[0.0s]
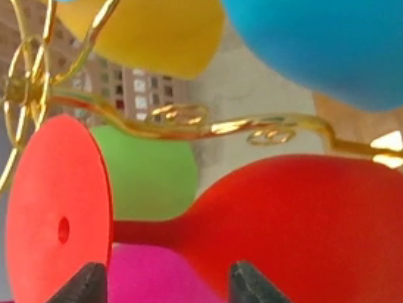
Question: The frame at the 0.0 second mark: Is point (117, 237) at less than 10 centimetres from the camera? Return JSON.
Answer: {"answer": false}

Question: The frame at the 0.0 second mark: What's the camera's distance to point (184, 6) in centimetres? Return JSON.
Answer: {"answer_cm": 38.6}

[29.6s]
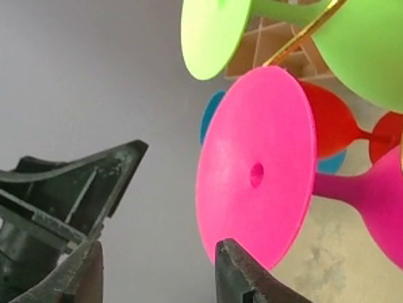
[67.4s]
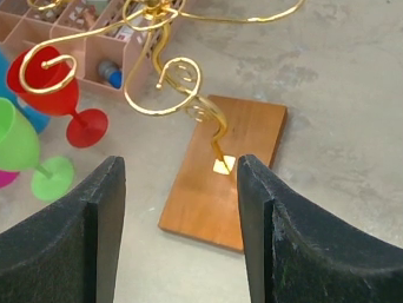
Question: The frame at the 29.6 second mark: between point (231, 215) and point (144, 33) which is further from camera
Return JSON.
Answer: {"answer": "point (144, 33)"}

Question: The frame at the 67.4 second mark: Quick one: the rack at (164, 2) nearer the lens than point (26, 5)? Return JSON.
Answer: {"answer": true}

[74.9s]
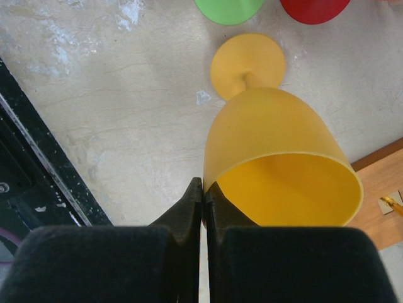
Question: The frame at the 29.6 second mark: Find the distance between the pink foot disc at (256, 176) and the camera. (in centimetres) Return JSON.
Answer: {"answer_cm": 19.4}

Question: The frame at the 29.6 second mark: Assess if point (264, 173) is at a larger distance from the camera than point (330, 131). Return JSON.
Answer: {"answer": false}

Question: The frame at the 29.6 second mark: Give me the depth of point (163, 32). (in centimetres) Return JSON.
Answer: {"answer_cm": 83.1}

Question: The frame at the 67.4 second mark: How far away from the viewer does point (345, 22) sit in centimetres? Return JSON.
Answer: {"answer_cm": 71.5}

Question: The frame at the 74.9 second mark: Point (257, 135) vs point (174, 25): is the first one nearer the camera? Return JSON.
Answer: {"answer": true}

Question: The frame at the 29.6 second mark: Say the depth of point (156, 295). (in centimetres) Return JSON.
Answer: {"answer_cm": 85.0}

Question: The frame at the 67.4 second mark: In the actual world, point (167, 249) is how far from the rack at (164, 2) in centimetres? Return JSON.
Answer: {"answer_cm": 35.0}

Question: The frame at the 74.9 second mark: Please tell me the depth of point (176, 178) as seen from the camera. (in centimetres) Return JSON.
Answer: {"answer_cm": 30.5}

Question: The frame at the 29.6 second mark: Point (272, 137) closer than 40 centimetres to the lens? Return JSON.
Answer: {"answer": true}

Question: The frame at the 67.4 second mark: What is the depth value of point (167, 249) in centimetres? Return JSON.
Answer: {"answer_cm": 62.0}

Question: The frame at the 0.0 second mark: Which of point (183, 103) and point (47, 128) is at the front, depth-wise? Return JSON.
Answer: {"answer": "point (47, 128)"}

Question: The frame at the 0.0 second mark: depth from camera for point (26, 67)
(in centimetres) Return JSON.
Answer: {"answer_cm": 28.5}

